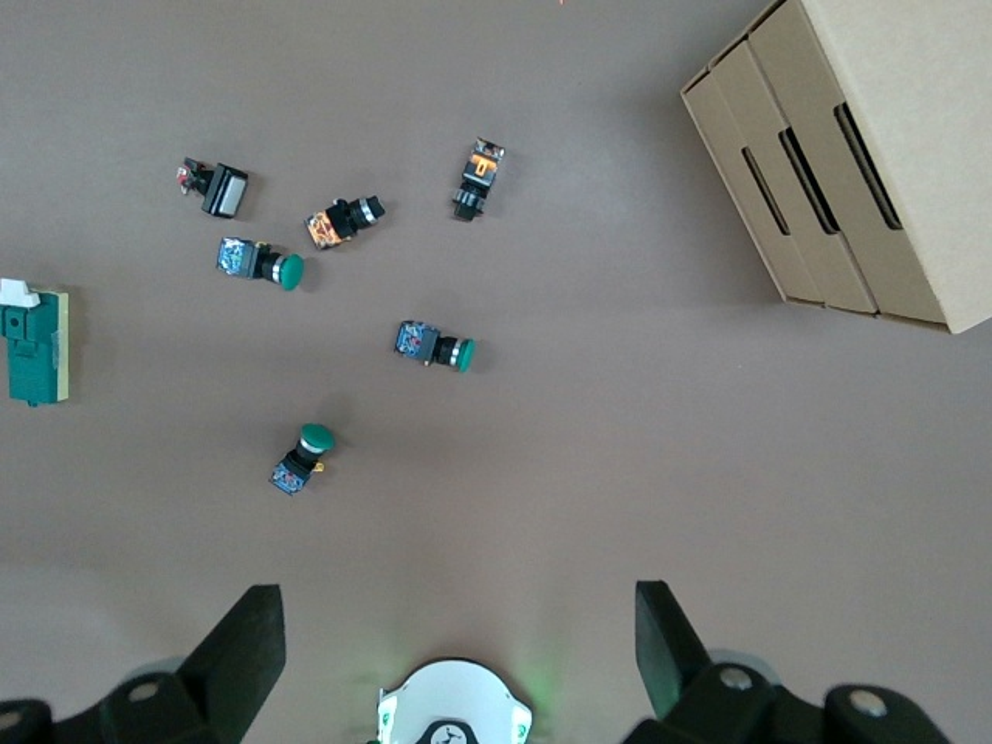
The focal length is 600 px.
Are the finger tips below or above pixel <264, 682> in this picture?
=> Above
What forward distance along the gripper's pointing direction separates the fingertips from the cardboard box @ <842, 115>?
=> 0.229m
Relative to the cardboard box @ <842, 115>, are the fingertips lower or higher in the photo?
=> Lower
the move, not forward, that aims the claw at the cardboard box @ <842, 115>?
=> Right by 0.227m, up by 0.196m
